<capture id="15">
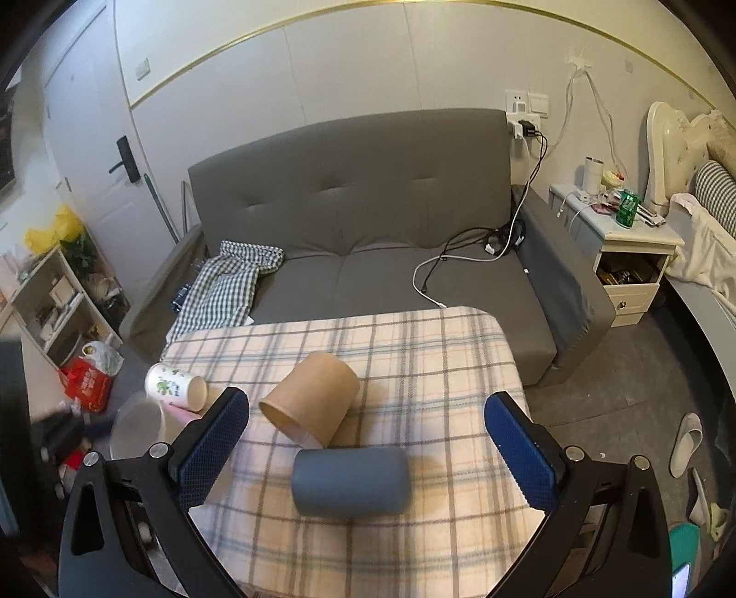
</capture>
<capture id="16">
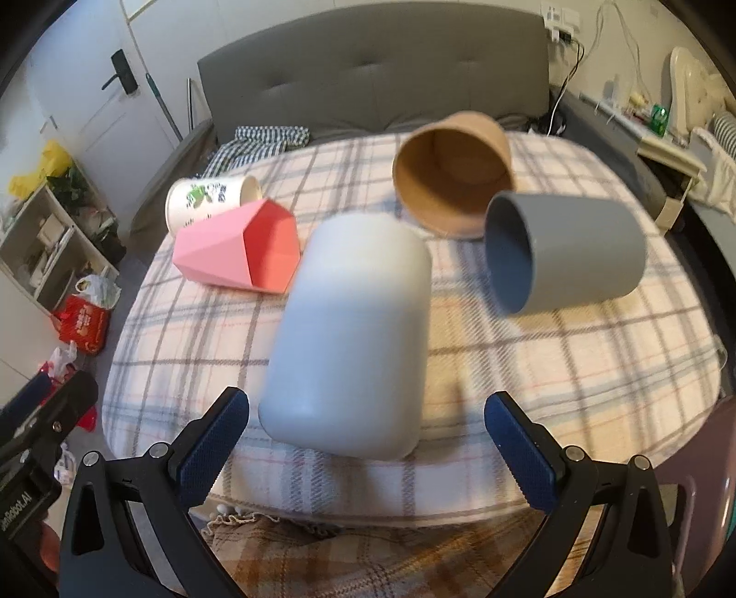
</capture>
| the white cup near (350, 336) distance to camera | 10 cm |
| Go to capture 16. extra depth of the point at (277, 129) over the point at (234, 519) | 62 cm |
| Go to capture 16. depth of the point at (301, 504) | 12 cm |
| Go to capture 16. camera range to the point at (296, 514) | 12 cm |
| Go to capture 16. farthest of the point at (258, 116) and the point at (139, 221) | The point at (258, 116) |
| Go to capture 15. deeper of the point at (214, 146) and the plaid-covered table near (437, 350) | The point at (214, 146) |
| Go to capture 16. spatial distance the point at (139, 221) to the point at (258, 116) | 51 cm |
